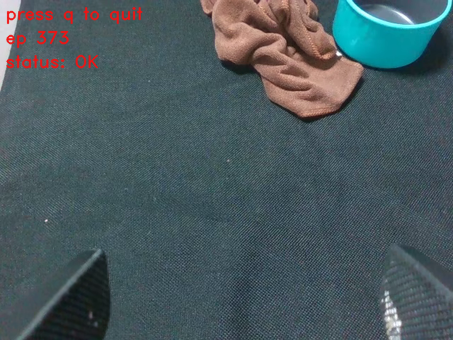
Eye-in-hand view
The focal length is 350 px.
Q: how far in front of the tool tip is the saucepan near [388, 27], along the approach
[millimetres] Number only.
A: 301
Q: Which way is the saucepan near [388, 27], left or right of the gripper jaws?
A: right
